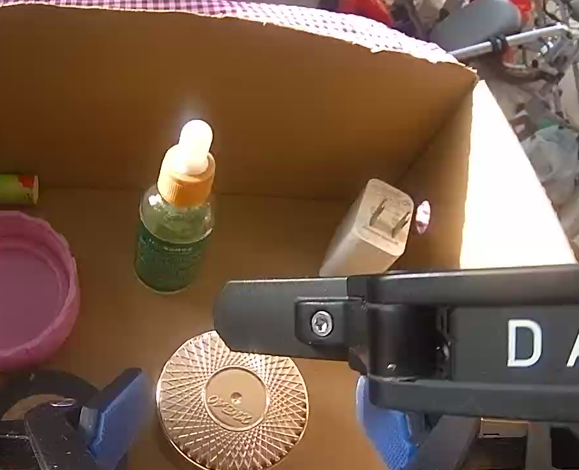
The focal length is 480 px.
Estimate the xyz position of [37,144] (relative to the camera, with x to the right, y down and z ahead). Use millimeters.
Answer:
(-119, -45, 207)

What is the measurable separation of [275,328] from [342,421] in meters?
0.131

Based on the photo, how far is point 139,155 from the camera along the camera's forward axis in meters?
0.229

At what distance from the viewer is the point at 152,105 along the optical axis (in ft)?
0.677

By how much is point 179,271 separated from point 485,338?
0.167 m

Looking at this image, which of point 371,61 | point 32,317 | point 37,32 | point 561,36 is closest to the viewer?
point 37,32

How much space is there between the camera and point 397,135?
247mm

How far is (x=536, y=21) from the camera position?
1.189 meters

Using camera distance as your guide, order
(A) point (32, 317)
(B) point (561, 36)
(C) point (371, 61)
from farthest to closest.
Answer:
(B) point (561, 36), (C) point (371, 61), (A) point (32, 317)

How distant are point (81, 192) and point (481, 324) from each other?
22.0cm

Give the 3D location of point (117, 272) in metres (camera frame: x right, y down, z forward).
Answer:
(-0.081, 0.017, 0.219)

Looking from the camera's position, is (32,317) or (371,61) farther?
(371,61)

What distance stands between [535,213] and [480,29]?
0.803 m

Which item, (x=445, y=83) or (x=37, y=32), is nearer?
(x=37, y=32)

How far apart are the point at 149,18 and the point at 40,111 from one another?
67mm

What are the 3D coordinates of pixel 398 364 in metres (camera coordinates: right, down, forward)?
(0.018, 0.021, 0.077)

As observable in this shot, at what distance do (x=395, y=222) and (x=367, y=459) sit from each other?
114 millimetres

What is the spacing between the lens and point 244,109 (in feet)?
0.717

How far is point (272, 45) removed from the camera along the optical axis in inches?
7.62

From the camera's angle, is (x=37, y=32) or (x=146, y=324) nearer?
(x=37, y=32)

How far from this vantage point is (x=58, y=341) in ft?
0.590

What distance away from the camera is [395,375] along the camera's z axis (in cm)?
7.7

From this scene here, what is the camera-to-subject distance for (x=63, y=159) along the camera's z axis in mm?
219
